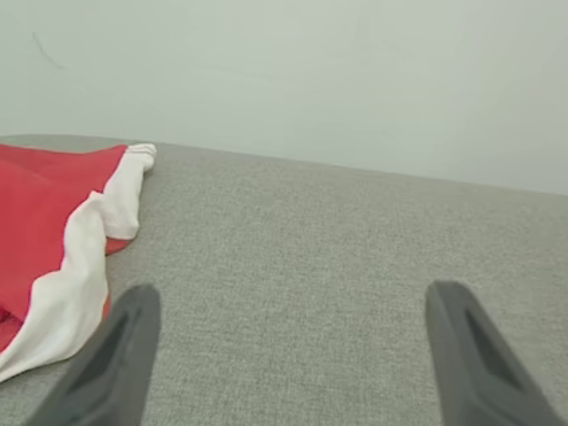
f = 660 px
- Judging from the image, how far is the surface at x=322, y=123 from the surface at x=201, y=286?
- 13.9 inches
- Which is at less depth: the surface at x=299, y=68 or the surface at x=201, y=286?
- the surface at x=201, y=286
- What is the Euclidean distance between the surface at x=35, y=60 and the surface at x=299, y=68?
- 10.0 inches
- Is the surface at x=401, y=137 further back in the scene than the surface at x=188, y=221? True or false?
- true
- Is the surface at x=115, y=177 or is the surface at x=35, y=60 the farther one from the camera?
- the surface at x=35, y=60
